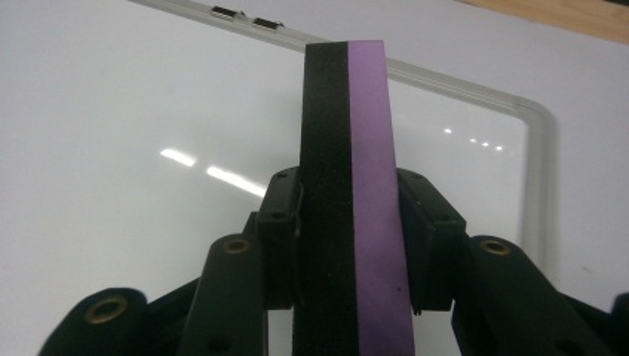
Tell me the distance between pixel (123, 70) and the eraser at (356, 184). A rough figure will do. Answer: About 19 centimetres, straight-line.
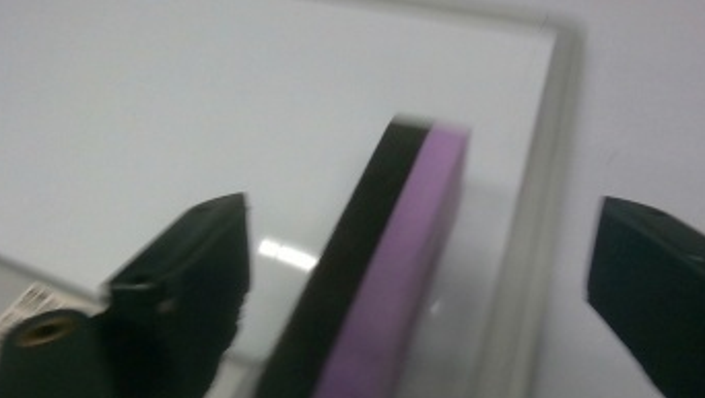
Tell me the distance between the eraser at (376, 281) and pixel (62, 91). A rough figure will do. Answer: About 24 centimetres, straight-line.
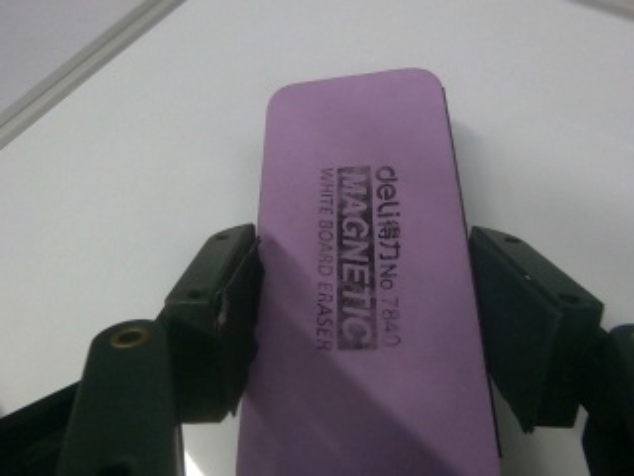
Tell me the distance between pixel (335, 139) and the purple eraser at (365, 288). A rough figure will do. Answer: About 4 centimetres, straight-line.
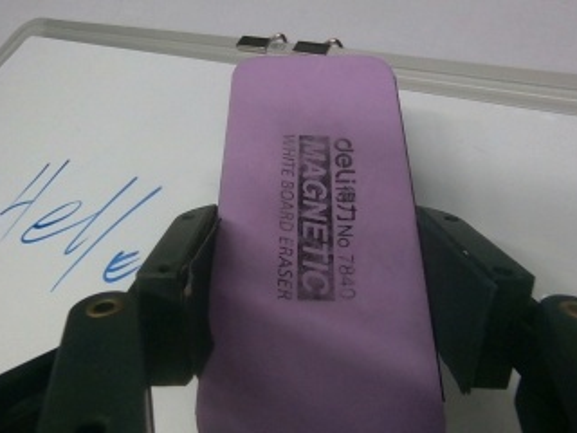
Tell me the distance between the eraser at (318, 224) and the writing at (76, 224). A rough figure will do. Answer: About 14 centimetres, straight-line.
